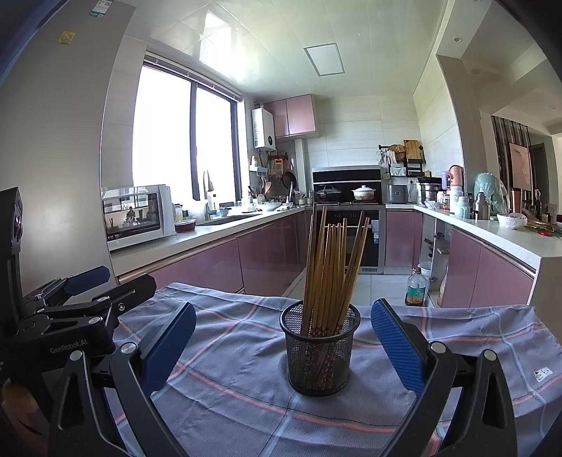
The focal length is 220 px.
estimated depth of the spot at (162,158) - 139.8 cm
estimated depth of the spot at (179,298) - 47.9 cm
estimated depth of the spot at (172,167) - 151.4 cm
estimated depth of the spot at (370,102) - 229.2 cm
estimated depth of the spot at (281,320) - 22.8 cm
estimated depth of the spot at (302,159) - 279.1 cm
